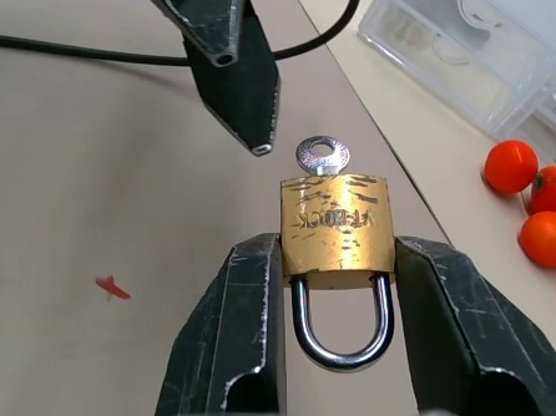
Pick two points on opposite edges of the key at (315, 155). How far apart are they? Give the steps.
Real size: about 1.3 cm
Edges: (296, 155), (349, 155)
Size in the image = 349 - 296 = 53 px
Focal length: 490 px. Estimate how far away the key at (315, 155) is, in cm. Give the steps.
Depth = focal length * real size / size in the image = 490 * 1.3 / 53 = 12.0 cm
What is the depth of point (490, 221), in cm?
37.9
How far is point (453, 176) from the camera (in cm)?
39.4
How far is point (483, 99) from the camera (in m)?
0.430
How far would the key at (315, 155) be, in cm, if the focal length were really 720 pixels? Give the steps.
Depth = focal length * real size / size in the image = 720 * 1.3 / 53 = 17.7 cm
